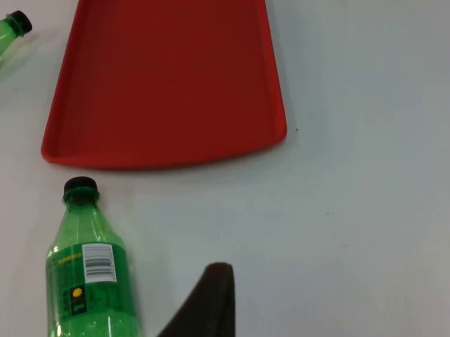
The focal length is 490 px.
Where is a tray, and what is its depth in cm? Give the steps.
Position in the image: (164, 61)
Endpoints: (59, 78), (273, 50)
Size in the image = sqrt((273 - 59)**2 + (78 - 50)**2) = 216 px
Real size ~ 26.0 cm
Depth = focal length * real size / size in the image = 490 * 26.0 / 216 = 59.0 cm
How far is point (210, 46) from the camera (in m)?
0.63
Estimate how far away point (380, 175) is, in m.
0.49
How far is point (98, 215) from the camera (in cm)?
43.3
